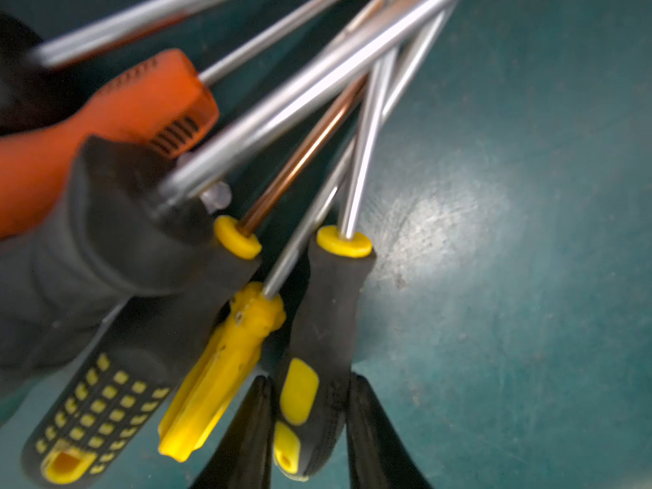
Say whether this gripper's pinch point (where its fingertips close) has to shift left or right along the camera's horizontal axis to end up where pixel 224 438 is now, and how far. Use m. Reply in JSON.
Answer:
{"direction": "left", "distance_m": 0.020}

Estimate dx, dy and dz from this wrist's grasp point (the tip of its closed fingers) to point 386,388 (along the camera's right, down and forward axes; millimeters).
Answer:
(28, 5, 15)

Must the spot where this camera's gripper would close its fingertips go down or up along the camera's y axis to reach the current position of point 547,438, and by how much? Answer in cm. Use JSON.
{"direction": "down", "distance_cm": 3.4}

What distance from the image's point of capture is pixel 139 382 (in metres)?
0.066

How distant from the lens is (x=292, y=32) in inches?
2.53

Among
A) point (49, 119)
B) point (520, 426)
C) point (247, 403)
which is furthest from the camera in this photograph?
point (520, 426)

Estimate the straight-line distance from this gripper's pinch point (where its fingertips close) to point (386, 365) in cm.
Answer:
3.0

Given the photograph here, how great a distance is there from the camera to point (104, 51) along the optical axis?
59mm

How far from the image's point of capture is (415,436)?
123mm

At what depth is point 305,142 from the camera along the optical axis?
2.79 inches

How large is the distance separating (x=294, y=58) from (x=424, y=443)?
0.148m

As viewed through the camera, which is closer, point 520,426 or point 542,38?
point 542,38

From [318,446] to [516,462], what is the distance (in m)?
0.117

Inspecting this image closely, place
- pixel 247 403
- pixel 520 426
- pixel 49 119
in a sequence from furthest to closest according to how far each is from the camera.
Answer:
pixel 520 426
pixel 247 403
pixel 49 119

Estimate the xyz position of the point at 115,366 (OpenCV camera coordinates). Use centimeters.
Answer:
(-5.1, 2.8, 6.4)

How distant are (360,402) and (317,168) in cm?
6.4

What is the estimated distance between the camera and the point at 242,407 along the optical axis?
76mm

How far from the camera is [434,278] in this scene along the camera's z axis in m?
0.094

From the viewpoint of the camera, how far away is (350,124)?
0.073 m

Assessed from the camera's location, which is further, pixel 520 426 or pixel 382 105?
pixel 520 426

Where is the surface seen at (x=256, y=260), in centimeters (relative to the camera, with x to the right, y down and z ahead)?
(-1.9, 0.4, 7.2)

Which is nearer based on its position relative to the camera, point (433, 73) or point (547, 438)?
point (433, 73)

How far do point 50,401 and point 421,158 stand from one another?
0.509ft

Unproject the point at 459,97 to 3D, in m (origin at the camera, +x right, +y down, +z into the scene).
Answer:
(0.035, -0.037, 0.074)

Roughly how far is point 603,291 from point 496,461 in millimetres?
88

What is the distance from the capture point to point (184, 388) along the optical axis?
8.5 cm
